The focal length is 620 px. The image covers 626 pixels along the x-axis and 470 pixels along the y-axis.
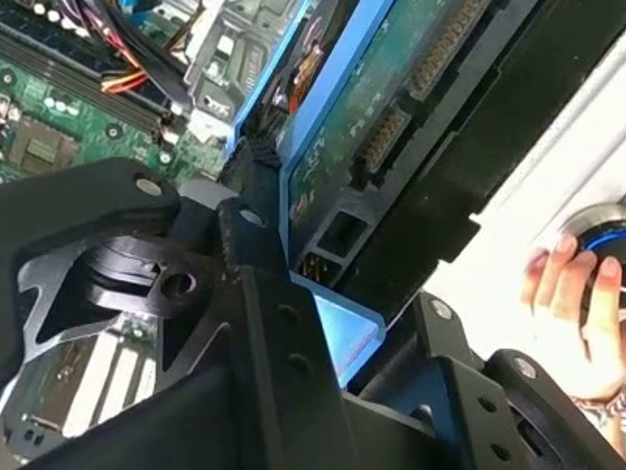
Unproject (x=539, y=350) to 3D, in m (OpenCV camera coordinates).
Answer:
(0.176, 0.091, 0.494)

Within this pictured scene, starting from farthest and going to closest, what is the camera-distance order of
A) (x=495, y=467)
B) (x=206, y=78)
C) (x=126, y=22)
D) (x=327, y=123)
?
(x=126, y=22)
(x=206, y=78)
(x=327, y=123)
(x=495, y=467)

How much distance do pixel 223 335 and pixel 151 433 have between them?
25 millimetres

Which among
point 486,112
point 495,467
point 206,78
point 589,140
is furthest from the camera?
point 589,140

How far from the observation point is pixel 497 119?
0.110m

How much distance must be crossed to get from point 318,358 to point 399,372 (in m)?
0.037

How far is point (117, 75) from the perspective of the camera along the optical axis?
32.9 cm

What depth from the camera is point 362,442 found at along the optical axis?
0.082 meters

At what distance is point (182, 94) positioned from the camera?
326mm

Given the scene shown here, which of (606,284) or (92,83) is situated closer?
(92,83)

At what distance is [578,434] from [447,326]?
1.13 inches

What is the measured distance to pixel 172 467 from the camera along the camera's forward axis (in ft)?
0.213

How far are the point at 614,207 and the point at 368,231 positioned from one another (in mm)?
408

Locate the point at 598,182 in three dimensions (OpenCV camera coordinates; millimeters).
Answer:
(209, -38, 467)

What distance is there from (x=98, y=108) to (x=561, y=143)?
321 mm

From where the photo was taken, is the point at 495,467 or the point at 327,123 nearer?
the point at 495,467

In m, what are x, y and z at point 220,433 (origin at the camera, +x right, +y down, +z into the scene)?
(-0.011, 0.023, 0.072)

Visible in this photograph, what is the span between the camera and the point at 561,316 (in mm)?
451

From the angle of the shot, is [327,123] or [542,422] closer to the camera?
[542,422]

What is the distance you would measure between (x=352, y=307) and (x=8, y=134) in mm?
368

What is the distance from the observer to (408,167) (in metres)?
0.115

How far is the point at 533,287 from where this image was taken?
49.2 centimetres

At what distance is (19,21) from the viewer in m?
0.356
